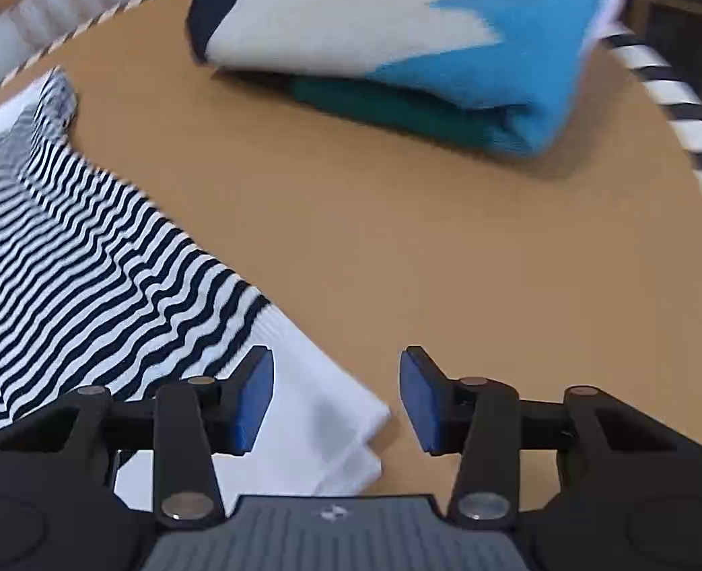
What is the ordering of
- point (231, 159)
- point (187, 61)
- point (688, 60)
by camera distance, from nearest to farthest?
point (231, 159), point (187, 61), point (688, 60)

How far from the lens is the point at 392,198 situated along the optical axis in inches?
9.97

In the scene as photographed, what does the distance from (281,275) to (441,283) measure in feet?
0.252

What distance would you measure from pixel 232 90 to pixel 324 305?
209mm

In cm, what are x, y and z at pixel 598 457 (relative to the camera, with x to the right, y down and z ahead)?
(3.7, 2.7, 6.7)

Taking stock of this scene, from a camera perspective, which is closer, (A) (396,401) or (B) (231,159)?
(A) (396,401)

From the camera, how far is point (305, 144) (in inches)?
11.48

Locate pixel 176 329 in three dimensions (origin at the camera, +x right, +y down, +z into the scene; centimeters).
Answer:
(-8.0, 2.1, 22.1)

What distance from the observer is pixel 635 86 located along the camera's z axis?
0.852 feet

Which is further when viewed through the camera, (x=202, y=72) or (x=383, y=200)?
(x=202, y=72)

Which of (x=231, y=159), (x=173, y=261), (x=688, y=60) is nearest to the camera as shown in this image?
(x=173, y=261)

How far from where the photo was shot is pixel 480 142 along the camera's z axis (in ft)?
0.803

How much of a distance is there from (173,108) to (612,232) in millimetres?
318

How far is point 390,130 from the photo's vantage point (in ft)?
0.920

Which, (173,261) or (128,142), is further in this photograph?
(128,142)

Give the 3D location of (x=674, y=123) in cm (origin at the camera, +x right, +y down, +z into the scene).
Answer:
(18.9, -8.9, 23.7)

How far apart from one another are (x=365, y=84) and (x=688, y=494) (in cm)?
26.8

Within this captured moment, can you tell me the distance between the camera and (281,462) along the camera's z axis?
18.4 cm

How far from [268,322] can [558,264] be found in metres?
0.129

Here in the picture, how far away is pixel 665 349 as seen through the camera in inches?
6.85

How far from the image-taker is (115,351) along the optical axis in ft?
0.721

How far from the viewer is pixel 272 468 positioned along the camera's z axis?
7.23 inches

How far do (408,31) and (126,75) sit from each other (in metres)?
0.307
